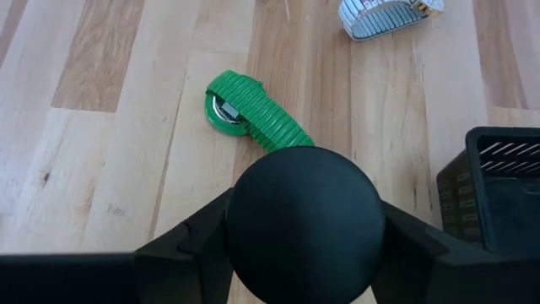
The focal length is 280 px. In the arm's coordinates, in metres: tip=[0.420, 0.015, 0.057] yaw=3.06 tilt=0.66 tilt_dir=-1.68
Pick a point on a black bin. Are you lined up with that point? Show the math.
Black bin: at (494, 193)
Spot straight below the gripper: (296, 200)
Gap right in the image ≈ 0.136 m
Gap up in the image ≈ 0.013 m
Image right, in the arm's axes = (cos(yaw), sin(yaw)) = (cos(3.06), sin(3.06)) = (-0.997, 0.082)
Image up, in the arm's axes = (-sin(yaw), cos(yaw)) = (-0.082, -0.997)
Move = gap right * image right + gap up * image up = 0.136 * (-0.997, 0.082) + 0.013 * (-0.082, -0.997) = (-0.137, -0.002) m
Target = tip + move = (0.420, 0.015) + (-0.137, -0.002) = (0.283, 0.013) m
Distance to move = sqrt((-0.137)^2 + (-0.002)^2) = 0.137 m
Lined up (within 0.02 m)? 0.137 >= 0.02, so no
